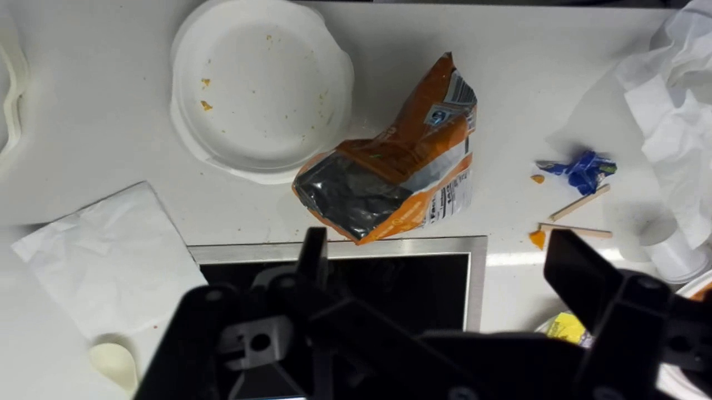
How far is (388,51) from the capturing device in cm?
33.7

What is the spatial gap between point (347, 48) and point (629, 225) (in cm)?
32.2

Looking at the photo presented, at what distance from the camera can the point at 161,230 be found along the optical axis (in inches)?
14.07

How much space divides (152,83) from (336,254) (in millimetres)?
210

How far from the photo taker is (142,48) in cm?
31.7

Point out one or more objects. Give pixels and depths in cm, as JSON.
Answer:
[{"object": "orange packet", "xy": [412, 156], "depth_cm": 23.9}, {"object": "napkin", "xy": [114, 266], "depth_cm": 36.2}, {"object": "blue wrapper", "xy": [587, 171], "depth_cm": 37.8}, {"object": "white plate", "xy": [261, 84], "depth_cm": 33.3}]

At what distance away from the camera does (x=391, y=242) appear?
0.382 metres

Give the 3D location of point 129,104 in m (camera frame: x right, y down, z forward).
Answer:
(-0.184, -0.078, 0.328)

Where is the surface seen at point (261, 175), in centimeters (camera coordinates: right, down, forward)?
(-8.2, -2.2, 34.2)

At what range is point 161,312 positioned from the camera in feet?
1.243

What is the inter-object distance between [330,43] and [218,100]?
102 mm

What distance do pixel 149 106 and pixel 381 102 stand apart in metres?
0.190

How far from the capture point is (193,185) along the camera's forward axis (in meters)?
0.351

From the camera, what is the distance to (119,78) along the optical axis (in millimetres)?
322

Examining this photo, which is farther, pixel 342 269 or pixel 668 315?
pixel 342 269

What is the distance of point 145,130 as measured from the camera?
33.4 cm
